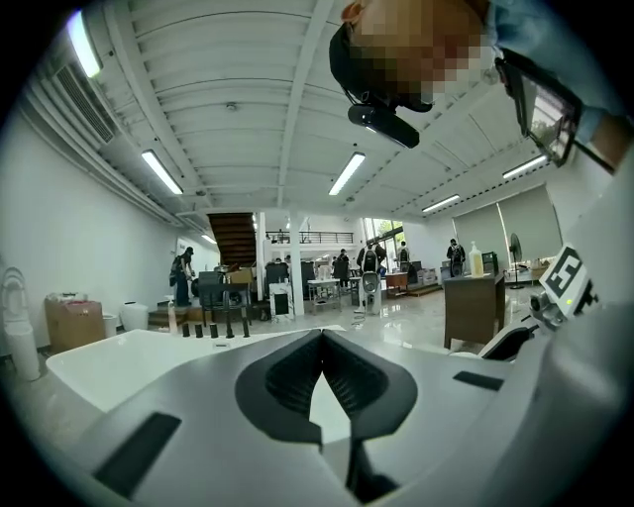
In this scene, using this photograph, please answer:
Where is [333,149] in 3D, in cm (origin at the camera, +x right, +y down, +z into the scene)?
(23.1, -163.5, 203.8)

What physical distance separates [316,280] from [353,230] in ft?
9.450

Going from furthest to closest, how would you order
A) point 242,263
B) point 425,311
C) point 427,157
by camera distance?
1. point 242,263
2. point 425,311
3. point 427,157

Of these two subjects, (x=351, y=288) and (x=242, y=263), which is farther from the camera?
(x=242, y=263)

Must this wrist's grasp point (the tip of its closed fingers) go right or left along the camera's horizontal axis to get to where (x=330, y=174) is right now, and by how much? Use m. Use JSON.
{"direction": "right", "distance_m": 0.222}

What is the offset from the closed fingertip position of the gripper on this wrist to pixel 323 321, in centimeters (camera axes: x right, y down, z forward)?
(8.6, 122.9, 258.7)

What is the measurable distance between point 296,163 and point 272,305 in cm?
260.9

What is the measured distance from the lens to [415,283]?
4.716 m

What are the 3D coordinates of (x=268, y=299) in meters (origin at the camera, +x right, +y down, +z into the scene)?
(-1.158, 1.068, 3.323)

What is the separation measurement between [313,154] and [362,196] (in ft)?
5.162

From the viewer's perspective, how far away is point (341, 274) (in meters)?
4.027

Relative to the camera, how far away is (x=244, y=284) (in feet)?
8.770

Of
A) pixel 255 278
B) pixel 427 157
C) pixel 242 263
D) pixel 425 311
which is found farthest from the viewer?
pixel 242 263

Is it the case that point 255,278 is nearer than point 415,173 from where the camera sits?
No

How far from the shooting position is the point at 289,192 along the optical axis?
3221mm

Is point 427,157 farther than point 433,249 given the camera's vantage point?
No

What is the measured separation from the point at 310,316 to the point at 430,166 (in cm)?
395.9

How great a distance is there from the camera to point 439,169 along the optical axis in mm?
2335

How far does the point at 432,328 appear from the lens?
1.684 meters

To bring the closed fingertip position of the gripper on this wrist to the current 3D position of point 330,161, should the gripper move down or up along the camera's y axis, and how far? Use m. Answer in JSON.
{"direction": "up", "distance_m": 1.642}

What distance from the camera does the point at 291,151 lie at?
2.020 metres

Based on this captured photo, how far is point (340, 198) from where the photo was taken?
366.1cm

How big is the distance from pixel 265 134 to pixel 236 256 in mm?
3784

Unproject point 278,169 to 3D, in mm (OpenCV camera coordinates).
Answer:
(-710, -1515, 2431)

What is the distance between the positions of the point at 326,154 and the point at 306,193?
125.7 centimetres

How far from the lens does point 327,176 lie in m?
2.755

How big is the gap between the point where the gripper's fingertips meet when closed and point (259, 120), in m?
2.281
